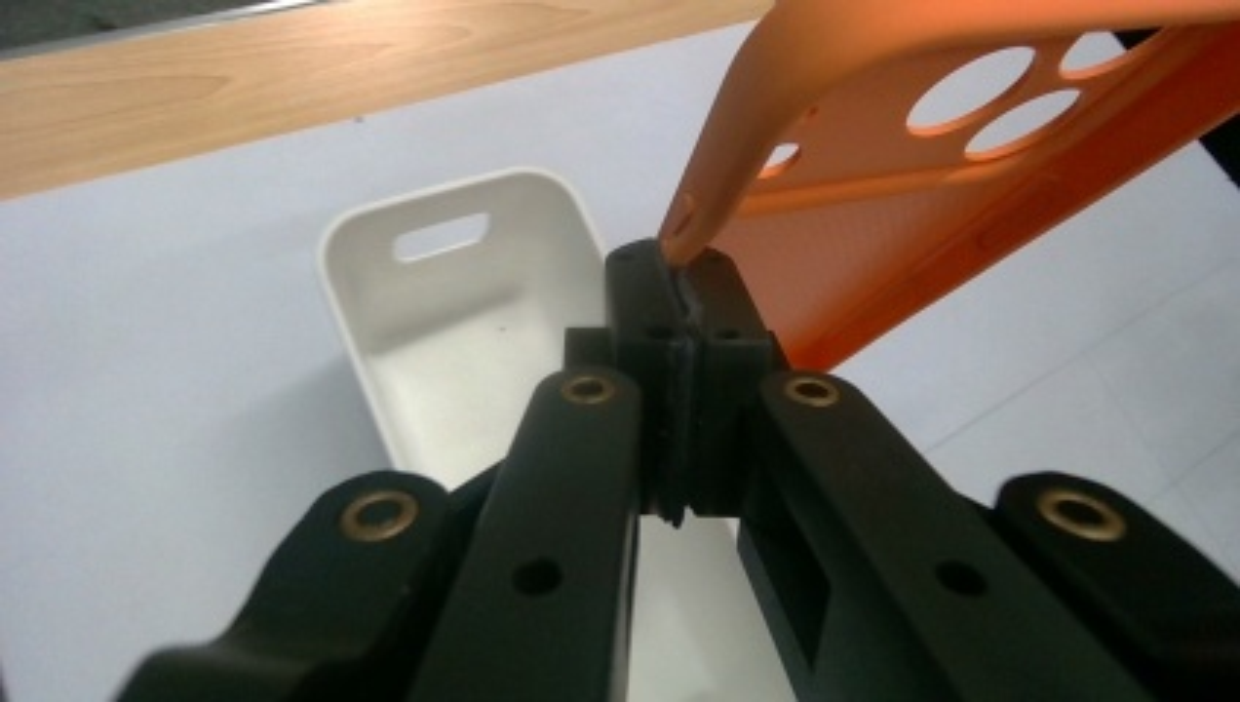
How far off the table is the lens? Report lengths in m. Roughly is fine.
about 0.30 metres
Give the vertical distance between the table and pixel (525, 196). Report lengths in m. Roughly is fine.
about 0.08 metres
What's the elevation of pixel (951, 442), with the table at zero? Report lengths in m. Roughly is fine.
about 0.00 metres
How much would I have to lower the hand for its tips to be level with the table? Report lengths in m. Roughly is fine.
about 0.20 metres
